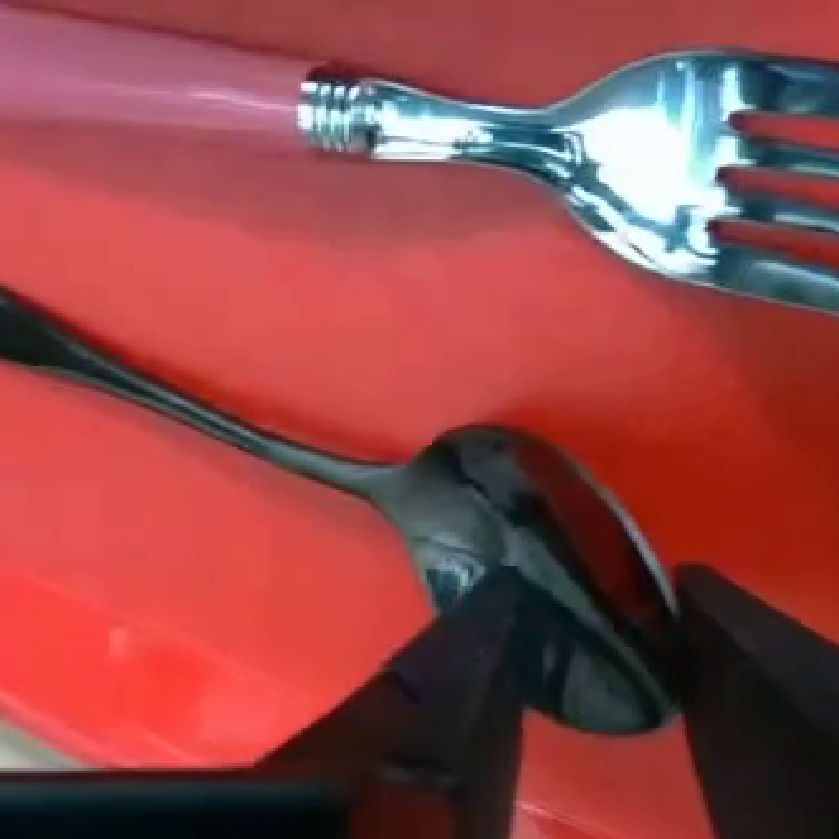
The fingertips will meet the spoon near (314,468) after a gripper-frame move of 4.8 centimetres to the left, 0.3 centimetres up and 3.9 centimetres forward.
Measured sideways from the fingers, the position of the fork near (539,127) is 0.9 centimetres to the left.
Looking down the gripper's axis, the fingertips are behind the fork near (539,127) by 2.3 centimetres.
For the jaws to point directly at the fork near (539,127), the camera frame direction is up.
